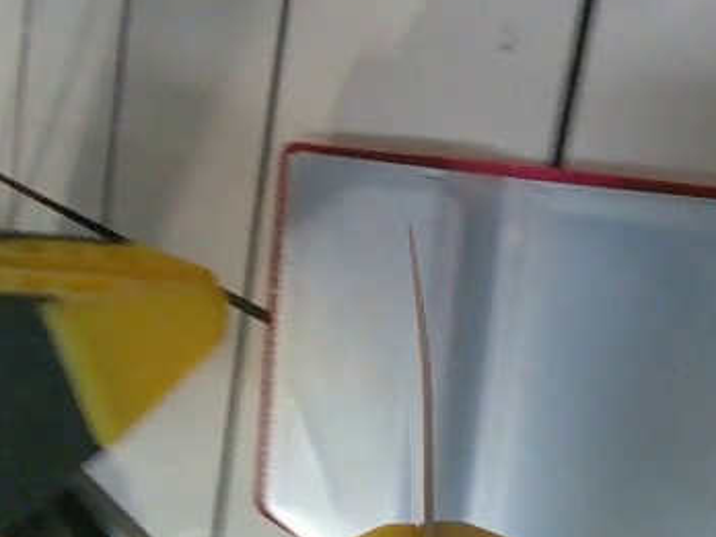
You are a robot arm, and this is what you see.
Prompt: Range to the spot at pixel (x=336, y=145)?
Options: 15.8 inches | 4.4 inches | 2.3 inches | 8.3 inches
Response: 8.3 inches

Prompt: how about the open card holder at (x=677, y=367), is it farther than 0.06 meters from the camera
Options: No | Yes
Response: Yes

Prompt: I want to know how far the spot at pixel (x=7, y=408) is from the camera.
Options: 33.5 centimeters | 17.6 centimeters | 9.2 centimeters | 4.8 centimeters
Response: 17.6 centimeters

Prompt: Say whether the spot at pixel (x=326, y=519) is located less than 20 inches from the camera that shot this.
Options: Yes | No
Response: Yes

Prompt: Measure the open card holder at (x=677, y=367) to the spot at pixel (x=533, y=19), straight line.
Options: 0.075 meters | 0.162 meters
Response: 0.075 meters

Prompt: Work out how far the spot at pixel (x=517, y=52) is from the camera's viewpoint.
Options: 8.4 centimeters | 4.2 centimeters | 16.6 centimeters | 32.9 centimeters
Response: 16.6 centimeters

